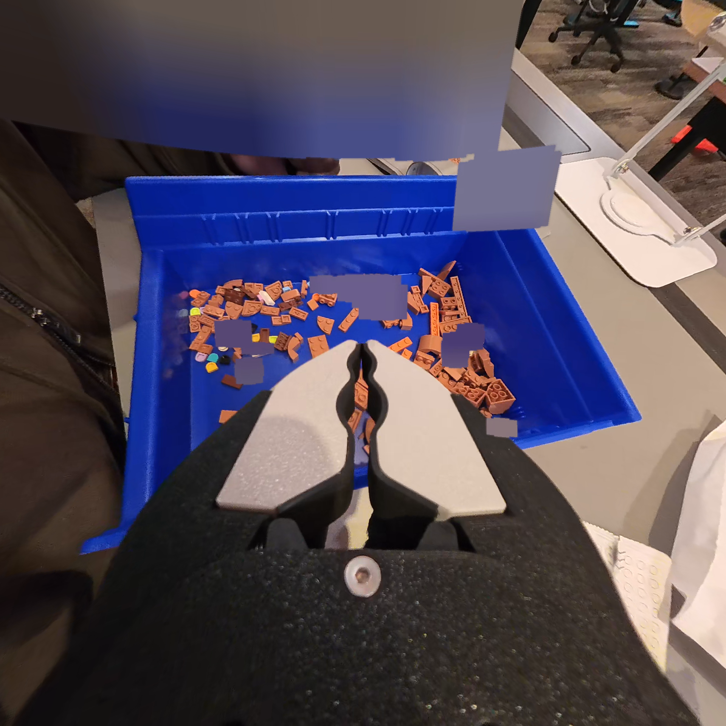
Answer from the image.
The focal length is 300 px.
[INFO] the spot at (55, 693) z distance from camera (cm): 4.1
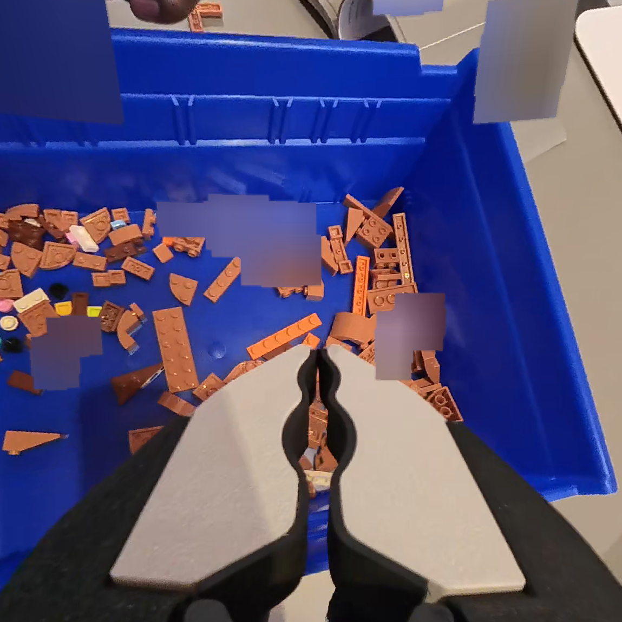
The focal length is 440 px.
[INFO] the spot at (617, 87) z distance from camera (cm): 39.7
